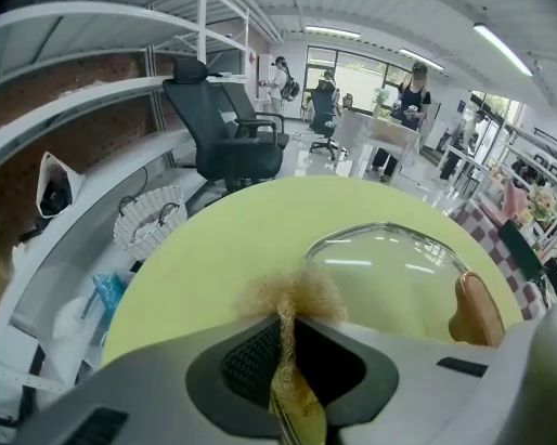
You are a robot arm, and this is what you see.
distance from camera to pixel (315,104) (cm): 219.9
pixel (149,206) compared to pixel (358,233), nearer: pixel (358,233)
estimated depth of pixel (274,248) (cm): 18.0
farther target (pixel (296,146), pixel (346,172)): pixel (296,146)
